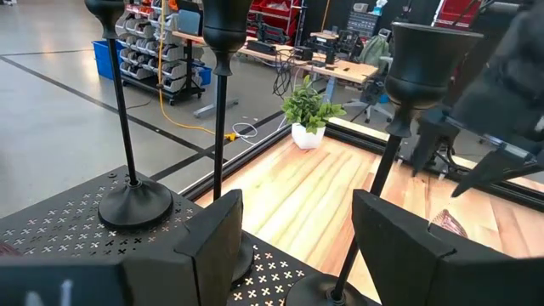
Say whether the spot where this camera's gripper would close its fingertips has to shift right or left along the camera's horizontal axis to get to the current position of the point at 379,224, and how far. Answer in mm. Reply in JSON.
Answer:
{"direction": "right", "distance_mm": 22}

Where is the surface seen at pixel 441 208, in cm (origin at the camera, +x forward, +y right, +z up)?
(59.8, 36.7, -11.7)

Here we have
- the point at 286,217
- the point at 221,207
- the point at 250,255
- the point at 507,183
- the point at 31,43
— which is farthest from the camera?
the point at 31,43

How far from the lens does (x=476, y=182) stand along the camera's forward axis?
0.316 m

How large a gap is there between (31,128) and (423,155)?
2.845m

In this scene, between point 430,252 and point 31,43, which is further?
point 31,43

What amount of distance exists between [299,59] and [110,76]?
2598mm

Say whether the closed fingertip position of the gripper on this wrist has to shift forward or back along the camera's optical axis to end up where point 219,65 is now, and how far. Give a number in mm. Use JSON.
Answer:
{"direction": "forward", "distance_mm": 49}

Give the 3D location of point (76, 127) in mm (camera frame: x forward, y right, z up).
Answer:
(2316, -1684, 241)

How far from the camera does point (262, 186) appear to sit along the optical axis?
57.3cm

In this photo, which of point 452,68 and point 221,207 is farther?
point 452,68

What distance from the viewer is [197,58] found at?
122.80 inches

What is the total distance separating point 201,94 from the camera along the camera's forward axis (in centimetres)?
338.2

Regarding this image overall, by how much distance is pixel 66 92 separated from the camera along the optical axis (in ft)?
9.478

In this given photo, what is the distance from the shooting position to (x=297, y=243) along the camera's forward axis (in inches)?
17.77

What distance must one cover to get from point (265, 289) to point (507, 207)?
2.276 ft

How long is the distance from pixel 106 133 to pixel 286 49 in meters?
1.663

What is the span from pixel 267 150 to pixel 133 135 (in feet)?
6.658

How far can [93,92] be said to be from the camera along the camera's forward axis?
2.990 m

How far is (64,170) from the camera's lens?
182.4 cm

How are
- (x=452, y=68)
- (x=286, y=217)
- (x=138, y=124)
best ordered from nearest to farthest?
1. (x=452, y=68)
2. (x=286, y=217)
3. (x=138, y=124)

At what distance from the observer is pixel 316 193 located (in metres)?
0.581

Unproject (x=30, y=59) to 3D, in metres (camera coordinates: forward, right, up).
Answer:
(3.528, -3.161, 1.236)

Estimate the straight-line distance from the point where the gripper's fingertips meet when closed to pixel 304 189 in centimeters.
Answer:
48.3

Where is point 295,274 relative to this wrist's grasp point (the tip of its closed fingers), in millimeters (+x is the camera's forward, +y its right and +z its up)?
(130, 8, -85)

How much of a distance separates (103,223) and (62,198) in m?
0.060

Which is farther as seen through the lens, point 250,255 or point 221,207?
point 250,255
